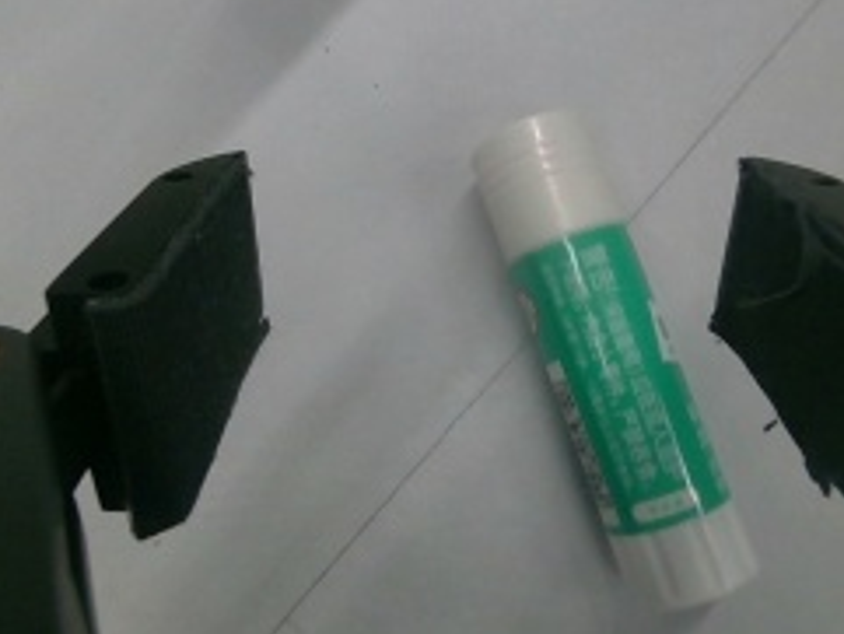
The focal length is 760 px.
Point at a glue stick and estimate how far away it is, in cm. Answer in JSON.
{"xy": [660, 495], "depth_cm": 13.7}
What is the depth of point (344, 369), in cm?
16.3
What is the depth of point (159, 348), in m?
0.079
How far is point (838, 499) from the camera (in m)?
0.161
